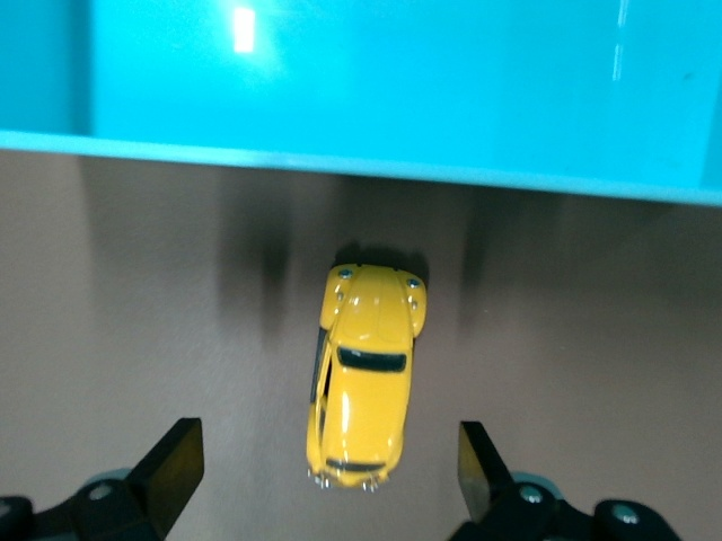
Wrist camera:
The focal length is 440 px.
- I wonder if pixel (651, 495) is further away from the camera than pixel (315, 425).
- Yep.
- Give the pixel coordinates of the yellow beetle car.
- (363, 372)
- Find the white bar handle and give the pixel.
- Can't see any white bar handle.
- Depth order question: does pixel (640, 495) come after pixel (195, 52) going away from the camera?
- Yep.
